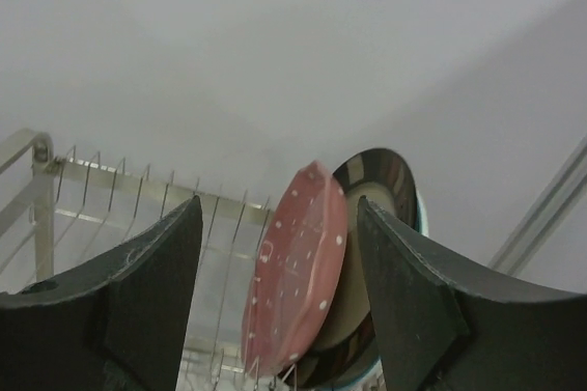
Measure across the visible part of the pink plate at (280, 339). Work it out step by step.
True span ≈ 16.9 cm
Edge pixels: (269, 374), (324, 168)
Apparent span = √((324 - 269)² + (374 - 168)²) = 213 px
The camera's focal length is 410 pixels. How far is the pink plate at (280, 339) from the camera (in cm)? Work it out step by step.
Depth = focal length × true span / apparent span = 410 × 16.9 / 213 = 32.5 cm
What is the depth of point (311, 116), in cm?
50.1
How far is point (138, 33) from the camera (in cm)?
44.8
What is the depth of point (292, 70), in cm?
47.0
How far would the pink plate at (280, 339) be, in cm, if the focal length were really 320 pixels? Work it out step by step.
Depth = focal length × true span / apparent span = 320 × 16.9 / 213 = 25.4 cm
